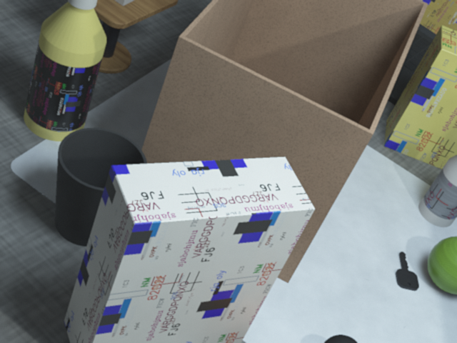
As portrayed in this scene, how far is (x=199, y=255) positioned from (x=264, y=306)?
0.220m

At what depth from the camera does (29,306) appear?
0.778 meters

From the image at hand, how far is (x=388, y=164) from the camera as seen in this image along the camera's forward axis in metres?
1.111

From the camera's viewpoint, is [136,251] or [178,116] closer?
[136,251]

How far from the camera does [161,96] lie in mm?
820

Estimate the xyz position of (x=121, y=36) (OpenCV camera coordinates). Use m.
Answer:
(-0.146, -0.184, 1.133)

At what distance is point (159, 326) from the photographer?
0.726 m

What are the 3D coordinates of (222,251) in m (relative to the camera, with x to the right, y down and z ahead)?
(-0.005, 0.064, 0.675)

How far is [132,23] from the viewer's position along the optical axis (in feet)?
3.220

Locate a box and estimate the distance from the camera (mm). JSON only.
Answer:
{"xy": [186, 251], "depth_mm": 656}

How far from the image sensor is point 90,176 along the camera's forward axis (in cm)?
86.7

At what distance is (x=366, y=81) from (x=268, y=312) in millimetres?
358

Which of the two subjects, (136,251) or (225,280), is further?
(225,280)

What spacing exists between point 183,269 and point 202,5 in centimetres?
66.8

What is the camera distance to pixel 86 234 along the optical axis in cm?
83.1

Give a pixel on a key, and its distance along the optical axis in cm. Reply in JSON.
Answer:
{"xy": [406, 275], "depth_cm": 96.2}

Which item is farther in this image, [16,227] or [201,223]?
[16,227]

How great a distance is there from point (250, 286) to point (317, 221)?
0.135 metres

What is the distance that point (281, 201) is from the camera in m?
0.674
